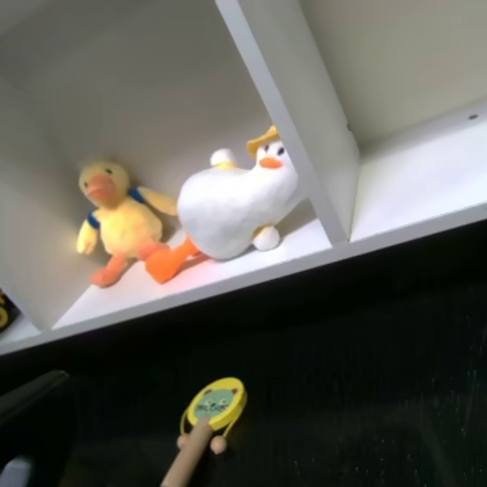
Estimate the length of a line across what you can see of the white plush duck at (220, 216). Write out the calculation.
Real size ≈ 7.4 cm
Edges: (200, 171), (237, 254)
Size in pixels = √((237 − 200)² + (254 − 171)²) = 91 px
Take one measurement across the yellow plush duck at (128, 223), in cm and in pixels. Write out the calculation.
Real size ≈ 8.4 cm
Edges: (83, 222), (162, 225)
Size in pixels = √((162 − 83)² + (225 − 222)²) = 79 px
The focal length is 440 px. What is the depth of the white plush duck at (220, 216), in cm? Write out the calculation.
Distance = focal length × real size ÷ size in pixels = 440 × 7.4 ÷ 91 = 35.8 cm
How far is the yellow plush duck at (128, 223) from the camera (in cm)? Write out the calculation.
Distance = focal length × real size ÷ size in pixels = 440 × 8.4 ÷ 79 = 46.8 cm
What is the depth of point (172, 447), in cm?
35.0
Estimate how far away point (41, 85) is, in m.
0.461
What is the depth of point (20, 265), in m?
0.423
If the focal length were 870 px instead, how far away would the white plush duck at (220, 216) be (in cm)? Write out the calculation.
Distance = focal length × real size ÷ size in pixels = 870 × 7.4 ÷ 91 = 70.7 cm
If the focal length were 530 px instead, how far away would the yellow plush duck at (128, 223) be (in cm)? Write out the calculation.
Distance = focal length × real size ÷ size in pixels = 530 × 8.4 ÷ 79 = 56.4 cm
